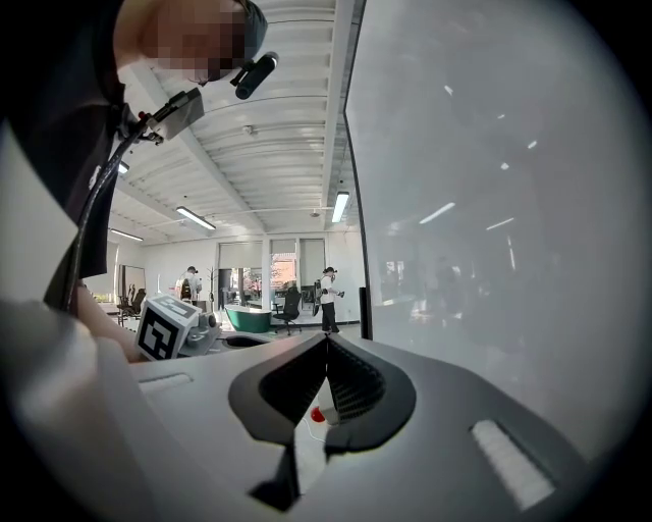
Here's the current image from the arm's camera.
How far away does pixel 283,189 sit from the point where this was shot, in meters?
2.55 m
What's the depth to pixel 228,219, in meters?
3.14 m
For the log: distance between pixel 247,131 and pixel 283,189, in meters?
1.26 m
If I'm looking through this camera, how far away is pixel 379,187, in meters?
0.26 m
Which of pixel 293,132 and pixel 227,294 is the camera farther from?
pixel 227,294
